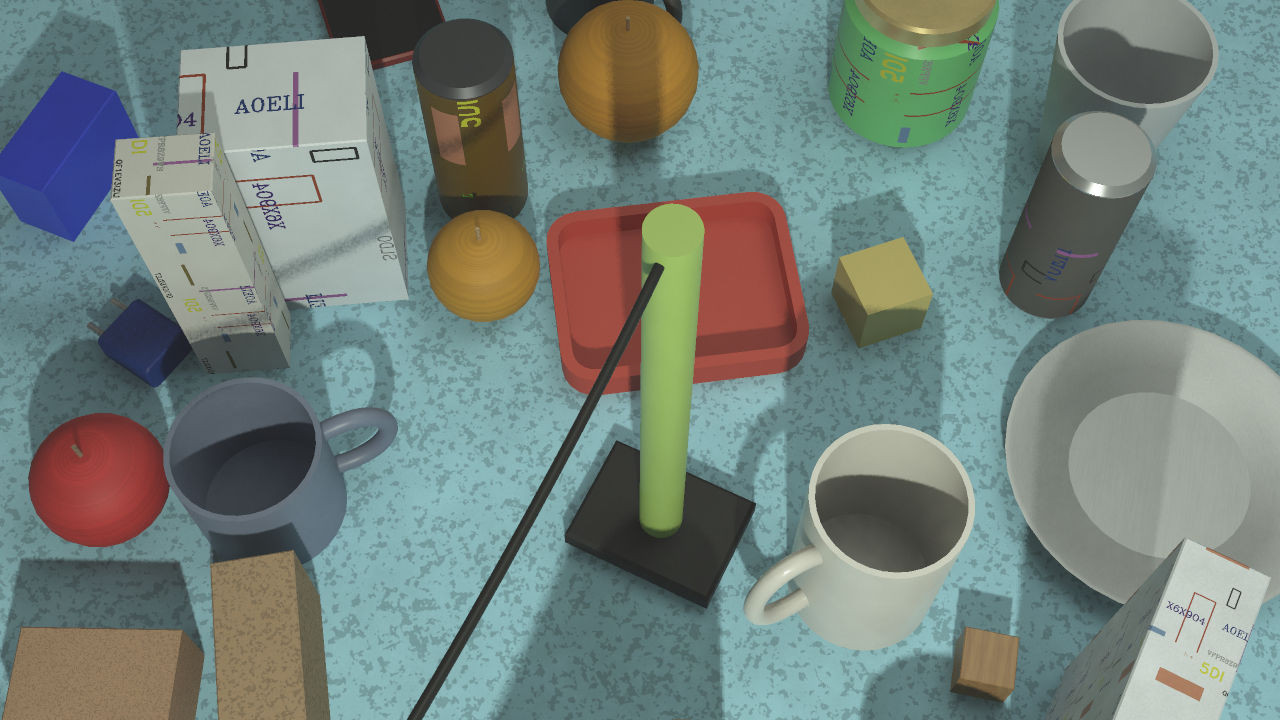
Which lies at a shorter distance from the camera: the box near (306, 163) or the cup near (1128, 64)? the box
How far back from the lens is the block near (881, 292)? 84.0 centimeters
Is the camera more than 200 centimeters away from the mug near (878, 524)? no
